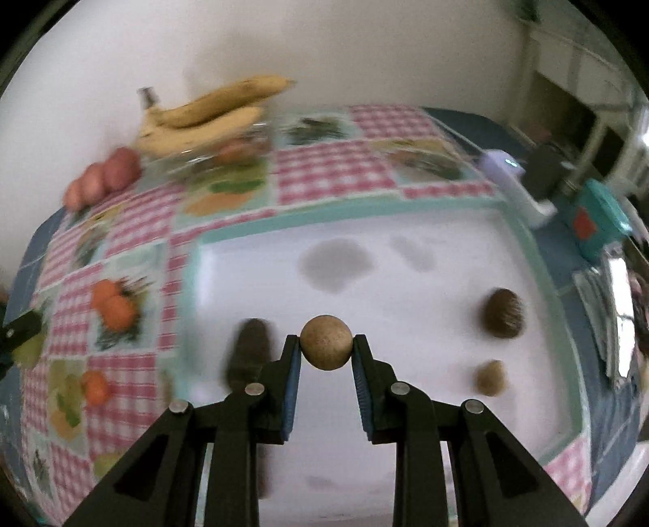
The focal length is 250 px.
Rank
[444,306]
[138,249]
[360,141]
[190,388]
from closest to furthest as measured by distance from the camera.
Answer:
[190,388]
[444,306]
[138,249]
[360,141]

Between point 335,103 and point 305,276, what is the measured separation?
33.7 centimetres

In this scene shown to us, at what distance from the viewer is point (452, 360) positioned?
0.153 meters

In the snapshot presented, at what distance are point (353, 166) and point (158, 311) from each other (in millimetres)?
248

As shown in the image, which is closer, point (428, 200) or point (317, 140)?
point (428, 200)

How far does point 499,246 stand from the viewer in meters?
0.193

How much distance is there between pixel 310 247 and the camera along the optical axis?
205mm

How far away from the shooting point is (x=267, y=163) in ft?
0.902

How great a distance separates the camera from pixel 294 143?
30.2 centimetres

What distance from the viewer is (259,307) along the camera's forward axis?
183 millimetres

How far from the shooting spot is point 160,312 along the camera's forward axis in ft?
0.629

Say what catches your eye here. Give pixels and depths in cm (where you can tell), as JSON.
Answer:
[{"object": "teal container", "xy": [600, 223]}, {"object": "dark avocado", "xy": [250, 349], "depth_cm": 14.1}, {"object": "smaller brown fruit", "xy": [491, 377], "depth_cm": 12.7}, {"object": "brown kiwi", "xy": [503, 312], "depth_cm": 13.9}, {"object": "small round brown fruit", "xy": [327, 343], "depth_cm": 10.8}]

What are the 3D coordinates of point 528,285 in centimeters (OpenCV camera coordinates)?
(18.7, 0.6, 16.9)

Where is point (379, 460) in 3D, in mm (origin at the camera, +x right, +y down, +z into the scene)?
(36, 118, 127)

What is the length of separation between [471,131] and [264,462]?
1.681ft

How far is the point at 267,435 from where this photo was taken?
6.8 centimetres

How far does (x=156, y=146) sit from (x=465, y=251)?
356mm

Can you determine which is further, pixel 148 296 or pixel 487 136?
pixel 487 136
